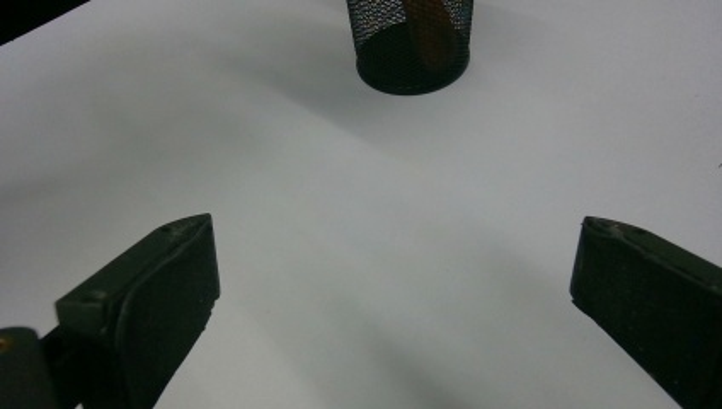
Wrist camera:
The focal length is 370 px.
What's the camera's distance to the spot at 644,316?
Around 73 mm.

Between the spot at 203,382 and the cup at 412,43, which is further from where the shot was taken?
The cup at 412,43.

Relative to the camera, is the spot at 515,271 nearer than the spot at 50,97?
Yes.

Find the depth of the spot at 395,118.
Around 244 mm.

